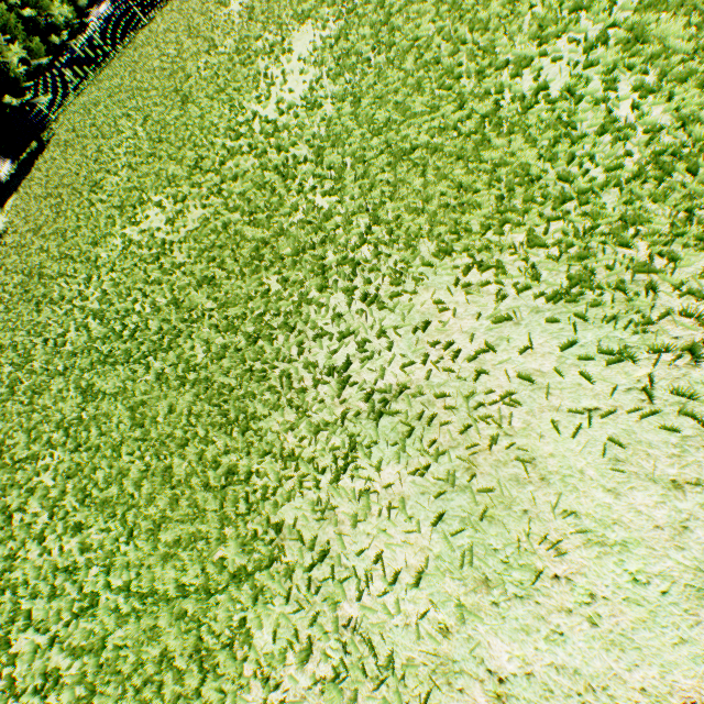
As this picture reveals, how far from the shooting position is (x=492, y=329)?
243 cm

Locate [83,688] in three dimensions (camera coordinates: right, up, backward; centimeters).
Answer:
(-215, -269, -281)

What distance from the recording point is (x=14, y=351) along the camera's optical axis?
22.0ft

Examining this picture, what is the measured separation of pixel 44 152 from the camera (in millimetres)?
15891

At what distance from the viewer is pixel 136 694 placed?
99.6 inches

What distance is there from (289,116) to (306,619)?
19.7 feet

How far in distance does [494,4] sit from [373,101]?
1596 millimetres

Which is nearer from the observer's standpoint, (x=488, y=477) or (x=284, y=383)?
(x=488, y=477)

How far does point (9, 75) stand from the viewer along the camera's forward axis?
15.1 m

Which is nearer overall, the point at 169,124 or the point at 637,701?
the point at 637,701

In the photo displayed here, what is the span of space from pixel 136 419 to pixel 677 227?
492 cm

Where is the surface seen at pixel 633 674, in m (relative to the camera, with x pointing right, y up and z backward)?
(1.20, -1.38, -1.51)

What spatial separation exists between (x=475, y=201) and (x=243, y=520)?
10.3ft

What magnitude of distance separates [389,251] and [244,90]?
19.3 ft

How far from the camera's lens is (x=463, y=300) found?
2.65 metres

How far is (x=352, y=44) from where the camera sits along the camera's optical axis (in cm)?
527

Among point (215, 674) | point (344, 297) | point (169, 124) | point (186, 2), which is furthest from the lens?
point (186, 2)

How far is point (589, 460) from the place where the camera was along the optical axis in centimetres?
189

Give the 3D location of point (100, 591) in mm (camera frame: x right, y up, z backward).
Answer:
(-2204, -2097, -3086)

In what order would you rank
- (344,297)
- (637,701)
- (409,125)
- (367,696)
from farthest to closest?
(409,125) > (344,297) > (367,696) > (637,701)

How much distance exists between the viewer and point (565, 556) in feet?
5.80

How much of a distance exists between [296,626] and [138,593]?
1.55m

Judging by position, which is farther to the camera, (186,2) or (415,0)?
(186,2)
